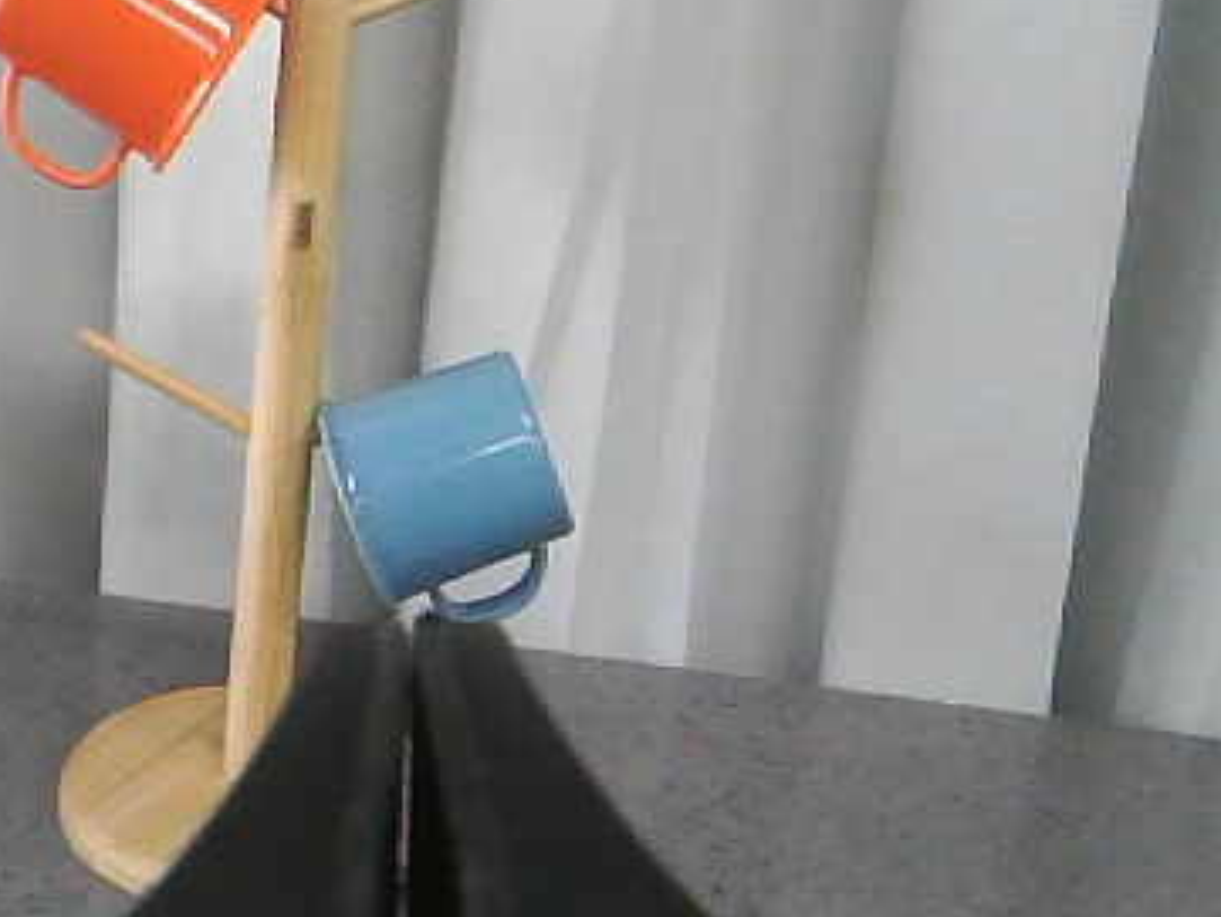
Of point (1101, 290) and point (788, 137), point (1101, 290) is lower.
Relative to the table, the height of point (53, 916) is 0cm.
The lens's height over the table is 32cm.
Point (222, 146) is 20cm above the table.
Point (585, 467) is 9cm above the table.
